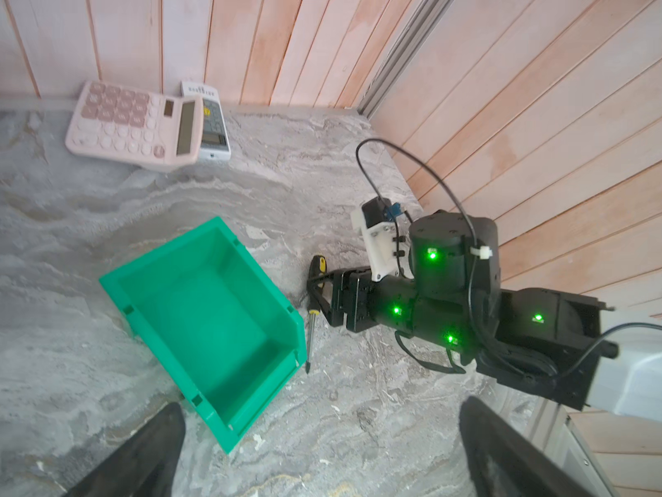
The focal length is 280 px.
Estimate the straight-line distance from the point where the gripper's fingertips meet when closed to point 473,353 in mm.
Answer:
190

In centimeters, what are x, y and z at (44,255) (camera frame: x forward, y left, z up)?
(26.4, 28.1, -0.6)

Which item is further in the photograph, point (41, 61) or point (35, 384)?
point (41, 61)

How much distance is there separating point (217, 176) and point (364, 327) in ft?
0.933

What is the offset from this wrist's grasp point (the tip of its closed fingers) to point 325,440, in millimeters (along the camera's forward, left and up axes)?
(233, 5, -162)

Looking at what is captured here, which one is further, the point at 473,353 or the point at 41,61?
the point at 41,61

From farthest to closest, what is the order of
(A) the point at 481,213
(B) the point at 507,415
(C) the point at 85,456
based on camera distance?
(A) the point at 481,213, (B) the point at 507,415, (C) the point at 85,456

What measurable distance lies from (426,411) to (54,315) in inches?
18.22

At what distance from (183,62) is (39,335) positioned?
0.359 metres

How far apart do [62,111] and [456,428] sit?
66.9 cm

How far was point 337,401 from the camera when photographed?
0.355 m

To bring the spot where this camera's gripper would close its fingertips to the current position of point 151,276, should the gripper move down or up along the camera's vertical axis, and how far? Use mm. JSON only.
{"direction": "up", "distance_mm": 27}

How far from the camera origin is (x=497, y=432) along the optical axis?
78 mm

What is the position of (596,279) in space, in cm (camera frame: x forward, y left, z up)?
(49.5, -46.0, -5.1)

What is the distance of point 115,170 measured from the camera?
0.331 meters

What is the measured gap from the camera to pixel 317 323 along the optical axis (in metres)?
0.386

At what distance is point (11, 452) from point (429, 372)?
0.474 m

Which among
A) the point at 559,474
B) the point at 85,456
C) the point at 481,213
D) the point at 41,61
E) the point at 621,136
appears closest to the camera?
the point at 559,474

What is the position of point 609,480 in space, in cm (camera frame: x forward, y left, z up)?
(54.7, -54.1, -42.1)

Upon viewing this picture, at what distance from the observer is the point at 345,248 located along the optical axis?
1.532 ft

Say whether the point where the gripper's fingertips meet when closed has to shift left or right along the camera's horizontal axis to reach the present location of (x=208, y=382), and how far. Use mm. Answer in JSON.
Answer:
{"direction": "left", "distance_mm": 128}

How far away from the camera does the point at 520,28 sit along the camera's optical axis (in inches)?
18.51

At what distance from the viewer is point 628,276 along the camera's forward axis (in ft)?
1.520

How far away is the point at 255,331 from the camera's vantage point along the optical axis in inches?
13.19

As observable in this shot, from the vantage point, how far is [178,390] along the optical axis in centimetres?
27.4

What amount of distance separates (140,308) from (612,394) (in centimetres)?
40.7

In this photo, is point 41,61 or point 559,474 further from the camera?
point 41,61
